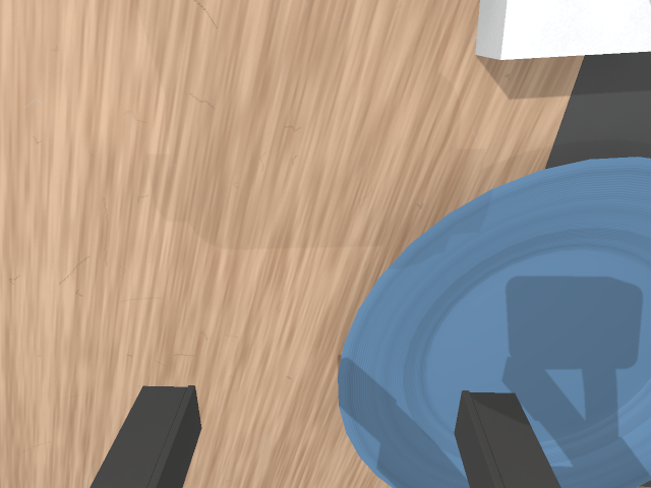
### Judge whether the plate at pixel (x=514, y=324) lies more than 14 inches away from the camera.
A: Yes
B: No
B: No

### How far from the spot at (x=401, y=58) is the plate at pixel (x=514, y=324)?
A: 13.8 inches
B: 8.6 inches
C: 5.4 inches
C: 5.4 inches

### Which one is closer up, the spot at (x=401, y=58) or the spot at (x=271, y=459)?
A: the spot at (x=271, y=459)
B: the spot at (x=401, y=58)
B: the spot at (x=401, y=58)

